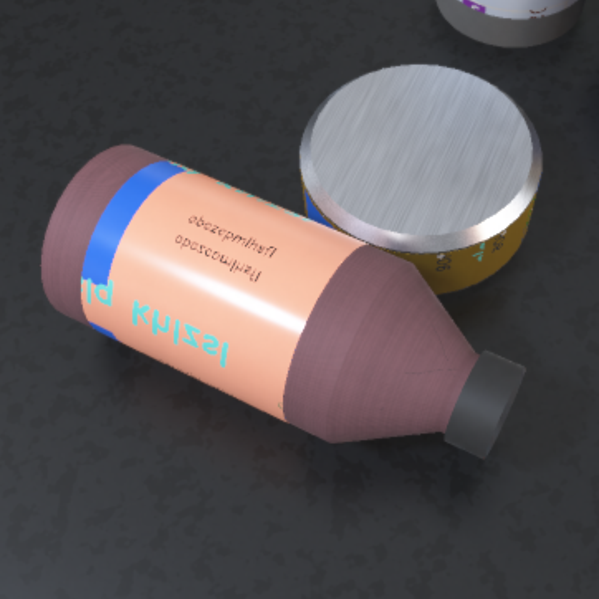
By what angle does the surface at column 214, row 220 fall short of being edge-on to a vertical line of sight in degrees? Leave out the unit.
82
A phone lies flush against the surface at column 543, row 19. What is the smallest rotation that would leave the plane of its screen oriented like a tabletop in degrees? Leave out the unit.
89
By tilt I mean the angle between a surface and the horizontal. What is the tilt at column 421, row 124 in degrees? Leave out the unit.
0
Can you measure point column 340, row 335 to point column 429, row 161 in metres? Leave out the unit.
0.089
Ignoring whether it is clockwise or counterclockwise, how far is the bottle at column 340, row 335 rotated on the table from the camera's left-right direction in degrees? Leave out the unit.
30
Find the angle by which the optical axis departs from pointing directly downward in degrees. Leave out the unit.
32
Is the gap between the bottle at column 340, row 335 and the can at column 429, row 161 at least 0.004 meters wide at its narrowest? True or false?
True.
